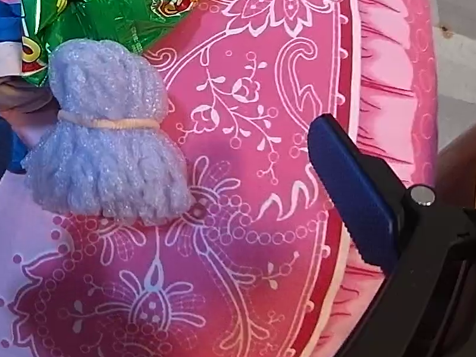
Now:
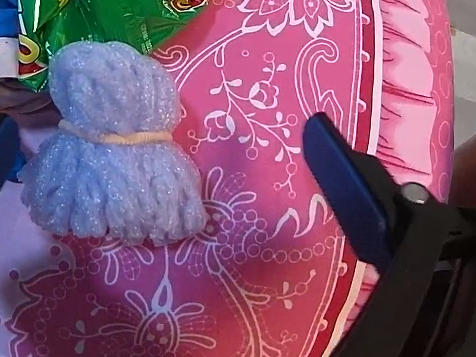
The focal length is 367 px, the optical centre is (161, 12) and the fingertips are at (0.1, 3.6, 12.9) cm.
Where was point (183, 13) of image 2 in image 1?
[170, 18]
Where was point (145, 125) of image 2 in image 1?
[133, 112]
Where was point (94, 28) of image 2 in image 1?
[89, 31]
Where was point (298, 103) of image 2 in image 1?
[279, 97]
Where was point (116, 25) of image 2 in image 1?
[108, 27]
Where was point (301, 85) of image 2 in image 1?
[282, 81]
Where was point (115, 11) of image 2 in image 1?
[107, 15]
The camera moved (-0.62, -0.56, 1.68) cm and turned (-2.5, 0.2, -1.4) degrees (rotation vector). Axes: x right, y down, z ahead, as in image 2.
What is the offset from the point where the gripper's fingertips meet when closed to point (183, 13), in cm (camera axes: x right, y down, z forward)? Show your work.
In image 1: (170, 18)
Lens distortion: small
Without the rotation = (170, 18) rotated by (2.5, -0.2, 1.4) degrees = (169, 2)
Disparity in x = 169 − 183 = -14 px
Pixels from centre = 169 − 161 = 8 px
Depth = (focal length × move right − pixels from centre × move ahead) ÷ disparity = (367 × (-0.62) − 8 × 1.68) ÷ (-14) = (-227.54 − 13.44) ÷ (-14) = -240.98 ÷ (-14) = 17.2 cm
Right of the camera = (x − centre x) × depth ÷ focal length = (183 − 161) × 17.2 ÷ 367 = 1.0 cm
Down from the camera = (y − centre y) × depth ÷ focal length = (13 − 12) × 17.2 ÷ 367 = 0.0 cm
From the fingertips = (right, down, depth) − fingertips = (1.0, 0.0, 17.2) − (0.1, 3.6, 12.9) = (0.9, -3.6, 4.3) cm
Between the fingers? no
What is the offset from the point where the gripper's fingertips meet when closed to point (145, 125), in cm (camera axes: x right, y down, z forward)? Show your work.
In image 1: (133, 112)
Lens distortion: small
Without the rotation = (133, 112) rotated by (2.5, -0.2, 1.4) degrees = (130, 94)
Disparity in y = 94 − 125 = -31 px
Pixels from centre = 94 − 12 = 82 px
Depth = (focal length × move down − pixels from centre × move ahead) ÷ disparity = (367 × (-0.56) − 82 × 1.68) ÷ (-31) = (-205.52 − 137.76) ÷ (-31) = -343.28 ÷ (-31) = 11.1 cm
Right of the camera = (x − centre x) × depth ÷ focal length = (145 − 161) × 11.1 ÷ 367 = -0.5 cm
Down from the camera = (y − centre y) × depth ÷ focal length = (125 − 12) × 11.1 ÷ 367 = 3.4 cm
From the fingertips = (right, down, depth) − fingertips = (-0.5, 3.4, 11.1) − (0.1, 3.6, 12.9) = (-0.6, -0.2, -1.8) cm
Between the fingers? yes
